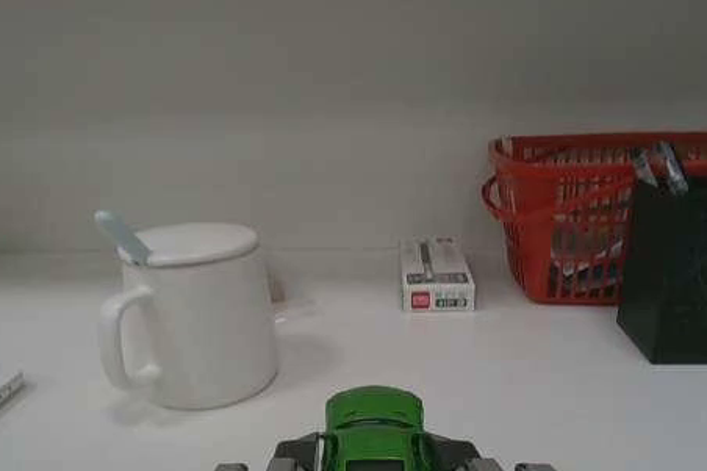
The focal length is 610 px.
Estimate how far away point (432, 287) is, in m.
0.49
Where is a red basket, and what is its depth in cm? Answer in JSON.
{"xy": [563, 185], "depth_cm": 44.0}
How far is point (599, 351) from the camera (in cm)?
41.7
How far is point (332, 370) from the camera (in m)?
0.41
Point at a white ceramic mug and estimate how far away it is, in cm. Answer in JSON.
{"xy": [202, 329], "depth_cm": 35.2}
